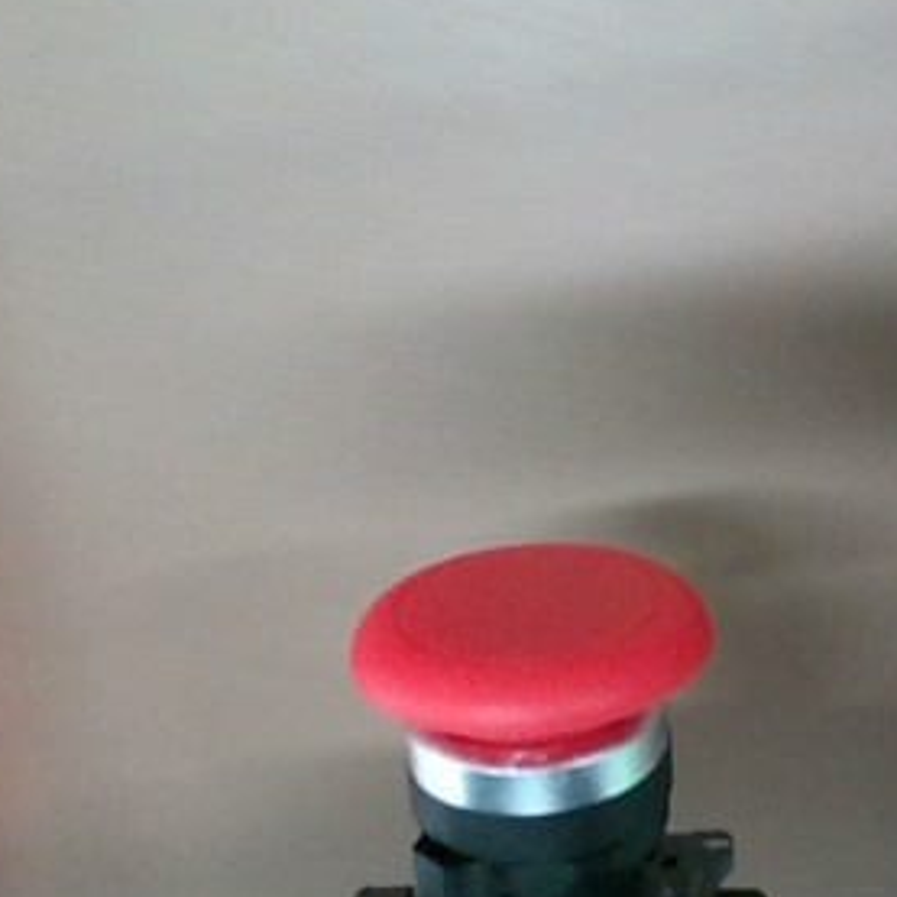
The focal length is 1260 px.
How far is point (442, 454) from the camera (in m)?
0.21
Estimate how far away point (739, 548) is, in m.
0.20
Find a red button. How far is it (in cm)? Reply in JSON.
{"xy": [519, 649], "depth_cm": 12.8}
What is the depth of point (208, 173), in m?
0.20
